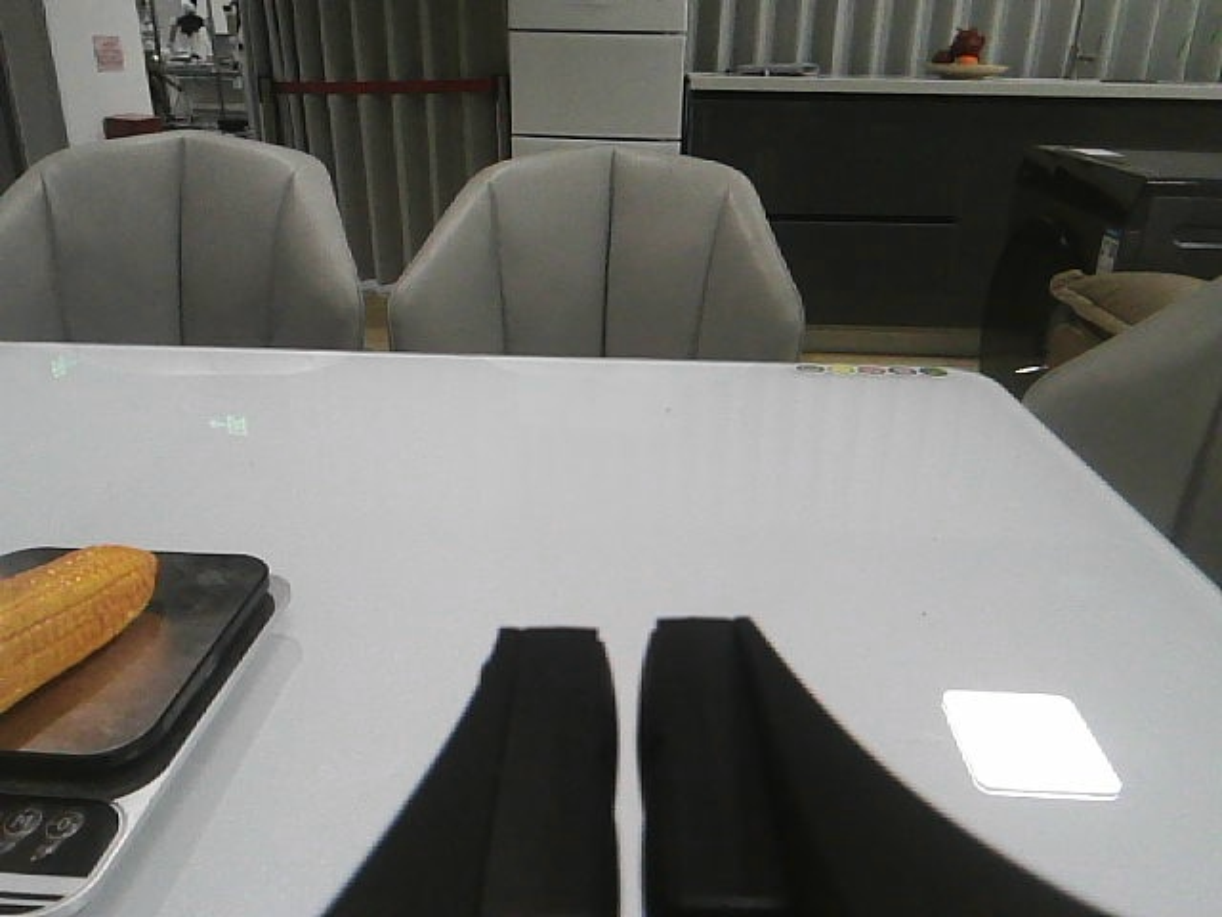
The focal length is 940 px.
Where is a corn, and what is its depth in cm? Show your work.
Pixel: (65, 606)
Edge pixels: (34, 569), (91, 655)
Size in pixels = sqrt((91 - 34)**2 + (655 - 569)**2) = 103 px
True size ~ 4.0 cm
Distance from the camera = focal length * true size / size in pixels = 940 * 4.0 / 103 = 36.5 cm
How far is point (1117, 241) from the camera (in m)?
1.626
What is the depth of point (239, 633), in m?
0.412
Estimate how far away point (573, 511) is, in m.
0.595
